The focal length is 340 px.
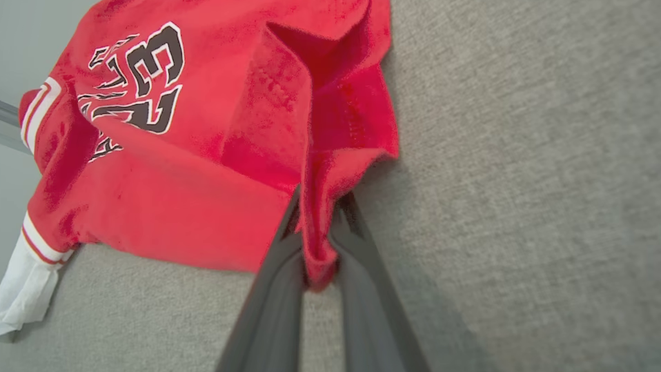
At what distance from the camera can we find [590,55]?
0.087 metres

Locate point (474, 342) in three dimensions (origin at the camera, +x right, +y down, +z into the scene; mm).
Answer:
(36, 39, 89)

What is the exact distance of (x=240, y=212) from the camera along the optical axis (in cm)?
14.1

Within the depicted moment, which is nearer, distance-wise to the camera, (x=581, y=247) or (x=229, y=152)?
(x=581, y=247)

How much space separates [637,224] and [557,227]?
1.5 cm

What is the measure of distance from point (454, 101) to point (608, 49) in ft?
0.127

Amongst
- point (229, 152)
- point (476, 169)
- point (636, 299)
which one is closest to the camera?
point (636, 299)

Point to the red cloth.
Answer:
(317,245)

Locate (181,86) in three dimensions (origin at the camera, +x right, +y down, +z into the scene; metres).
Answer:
(-0.098, -0.066, 0.215)

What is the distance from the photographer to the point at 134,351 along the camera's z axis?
17.1 centimetres

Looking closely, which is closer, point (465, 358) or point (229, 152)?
point (465, 358)

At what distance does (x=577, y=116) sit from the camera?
0.086m

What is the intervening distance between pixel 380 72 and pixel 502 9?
0.041m

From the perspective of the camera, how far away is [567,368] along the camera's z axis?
0.078 metres

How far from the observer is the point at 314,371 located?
0.367ft

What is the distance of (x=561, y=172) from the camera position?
0.085 m

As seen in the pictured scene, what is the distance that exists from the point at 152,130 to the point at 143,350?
0.130 meters

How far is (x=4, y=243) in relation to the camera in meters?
0.710
